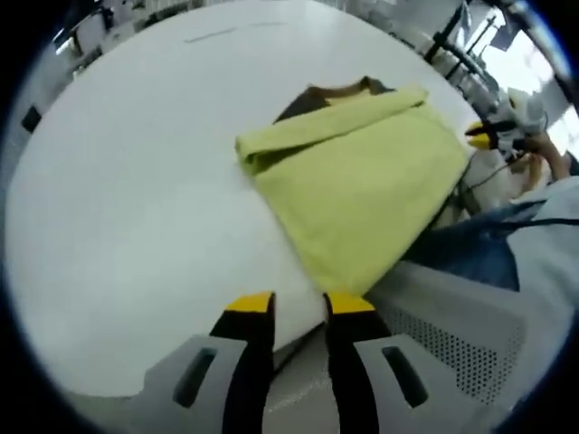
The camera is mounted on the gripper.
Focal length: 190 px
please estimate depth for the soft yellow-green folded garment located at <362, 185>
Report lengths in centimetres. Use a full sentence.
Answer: Looking through the camera, the soft yellow-green folded garment located at <362, 185> is about 17.8 cm away.
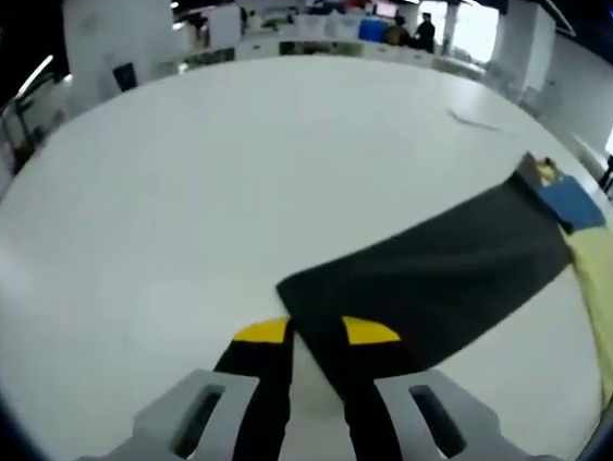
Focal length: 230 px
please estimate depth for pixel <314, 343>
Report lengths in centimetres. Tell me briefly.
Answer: Looking through the camera, pixel <314, 343> is about 11.2 cm away.
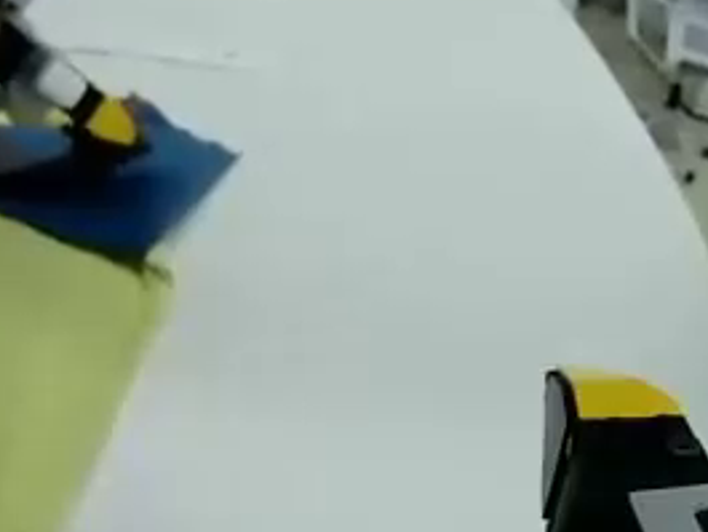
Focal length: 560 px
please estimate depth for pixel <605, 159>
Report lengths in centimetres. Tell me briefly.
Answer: Looking through the camera, pixel <605, 159> is about 51.5 cm away.
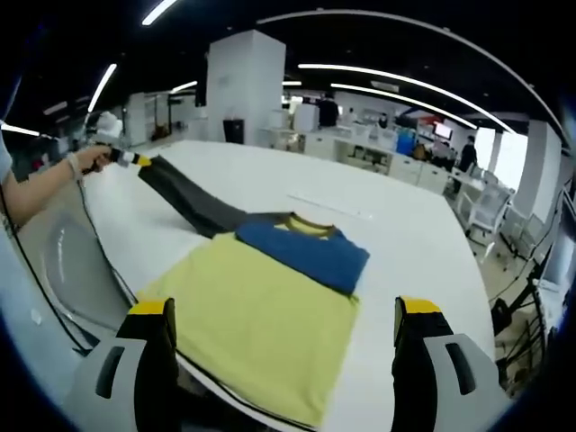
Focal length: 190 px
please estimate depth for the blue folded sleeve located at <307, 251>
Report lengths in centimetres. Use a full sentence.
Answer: Looking through the camera, the blue folded sleeve located at <307, 251> is about 42.2 cm away.
